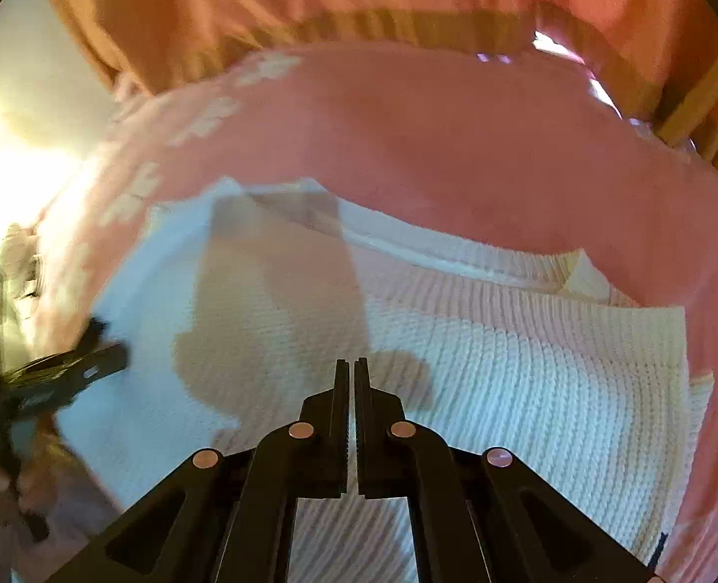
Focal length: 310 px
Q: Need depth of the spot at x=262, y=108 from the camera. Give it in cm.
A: 26.9
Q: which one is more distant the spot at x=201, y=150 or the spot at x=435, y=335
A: spot at x=201, y=150
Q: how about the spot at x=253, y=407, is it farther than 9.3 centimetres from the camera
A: yes
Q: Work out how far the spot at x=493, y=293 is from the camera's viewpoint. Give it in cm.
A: 14.5
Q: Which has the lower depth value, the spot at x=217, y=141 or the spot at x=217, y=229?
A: spot at x=217, y=229
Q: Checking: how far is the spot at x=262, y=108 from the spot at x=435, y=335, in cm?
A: 28.4
